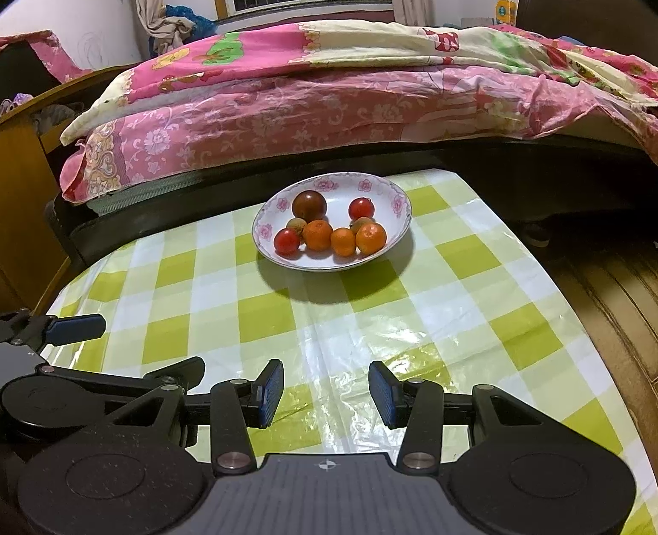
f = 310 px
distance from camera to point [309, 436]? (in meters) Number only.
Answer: 0.209
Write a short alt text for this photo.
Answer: A black gripper faces a floral dish of small round fruit on a green and white checked tablecloth.
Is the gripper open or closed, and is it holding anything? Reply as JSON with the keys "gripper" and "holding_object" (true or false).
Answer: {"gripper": "open", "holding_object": false}
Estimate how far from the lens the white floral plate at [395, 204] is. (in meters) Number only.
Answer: 0.366
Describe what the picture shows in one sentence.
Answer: A white dish with a pink floral rim holds red, orange and dark brown round fruit on a checked table covering, with a bed covered in pink patterned bedding behind it and a black two-fingered gripper in front.
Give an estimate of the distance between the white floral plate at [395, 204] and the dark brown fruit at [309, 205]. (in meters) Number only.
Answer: 0.101
